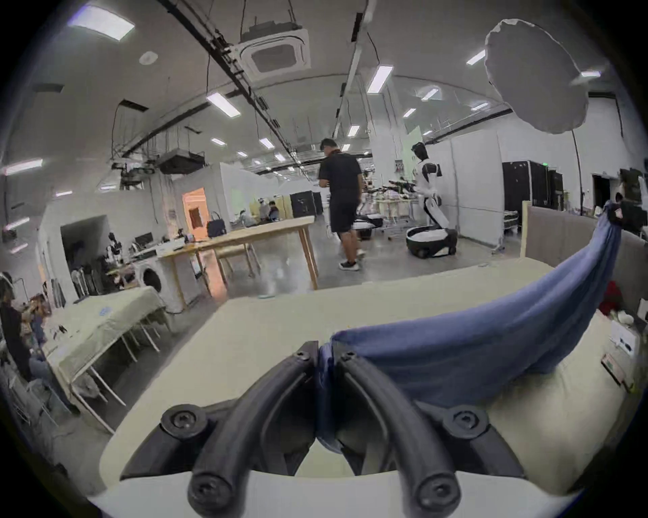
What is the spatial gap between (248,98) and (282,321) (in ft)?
15.385

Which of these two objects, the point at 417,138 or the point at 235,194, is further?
the point at 235,194

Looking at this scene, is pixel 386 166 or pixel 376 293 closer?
pixel 376 293

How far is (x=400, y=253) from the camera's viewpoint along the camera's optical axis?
2.699 metres

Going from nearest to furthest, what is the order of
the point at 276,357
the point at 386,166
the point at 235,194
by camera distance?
the point at 276,357, the point at 386,166, the point at 235,194

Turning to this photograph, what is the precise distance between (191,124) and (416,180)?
7822 mm

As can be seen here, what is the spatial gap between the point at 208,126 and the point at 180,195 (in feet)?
9.569

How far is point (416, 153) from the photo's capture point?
82.03 inches

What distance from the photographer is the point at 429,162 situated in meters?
1.973

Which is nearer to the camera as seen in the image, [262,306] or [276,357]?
[276,357]

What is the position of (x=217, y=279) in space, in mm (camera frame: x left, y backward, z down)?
(1816, -2935, 330)

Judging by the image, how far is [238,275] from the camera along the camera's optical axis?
299.1 centimetres

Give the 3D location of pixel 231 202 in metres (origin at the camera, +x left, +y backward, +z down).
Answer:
(3.328, -6.169, -2.051)

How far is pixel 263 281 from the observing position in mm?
2543

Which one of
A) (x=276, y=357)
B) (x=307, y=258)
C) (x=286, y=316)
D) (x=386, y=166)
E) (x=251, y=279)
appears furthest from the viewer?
(x=386, y=166)

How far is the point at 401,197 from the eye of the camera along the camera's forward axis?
3468 mm

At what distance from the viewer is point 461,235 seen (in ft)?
9.233

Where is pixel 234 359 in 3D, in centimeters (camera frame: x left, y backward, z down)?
(31.0, -56.0, 34.5)

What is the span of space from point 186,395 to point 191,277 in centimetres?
221.0

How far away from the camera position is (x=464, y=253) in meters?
2.188

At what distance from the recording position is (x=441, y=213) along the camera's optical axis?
2.220 meters

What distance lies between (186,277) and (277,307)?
74.73 inches

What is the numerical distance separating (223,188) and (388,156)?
5.409 m
